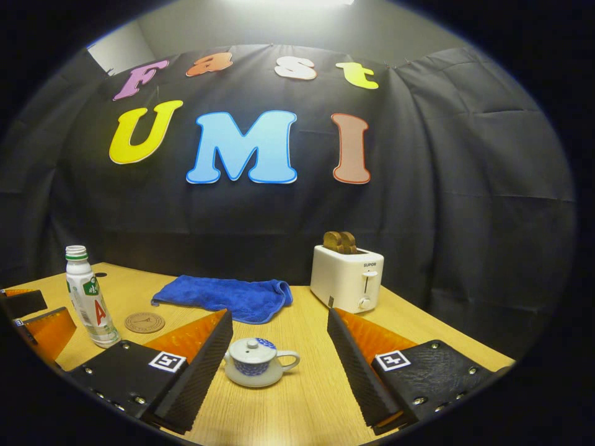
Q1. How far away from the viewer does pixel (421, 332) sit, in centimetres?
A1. approximately 27.5 centimetres

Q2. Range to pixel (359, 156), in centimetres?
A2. approximately 67.4 centimetres

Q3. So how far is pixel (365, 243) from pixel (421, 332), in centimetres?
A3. approximately 43.5 centimetres

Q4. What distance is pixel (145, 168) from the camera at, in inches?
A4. approximately 19.6 inches

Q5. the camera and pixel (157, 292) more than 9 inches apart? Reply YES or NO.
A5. YES

